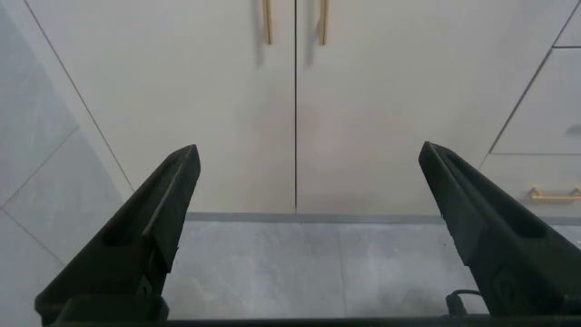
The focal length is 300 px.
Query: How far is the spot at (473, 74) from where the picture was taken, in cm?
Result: Close to 50.5 cm.
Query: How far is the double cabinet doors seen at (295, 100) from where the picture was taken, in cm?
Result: Close to 54.9 cm.
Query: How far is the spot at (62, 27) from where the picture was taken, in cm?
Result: Close to 46.7 cm.
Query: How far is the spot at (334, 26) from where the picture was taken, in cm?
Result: Close to 45.7 cm.
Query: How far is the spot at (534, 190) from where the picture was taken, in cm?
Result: Close to 71.8 cm.
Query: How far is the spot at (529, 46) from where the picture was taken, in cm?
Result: Close to 47.2 cm.
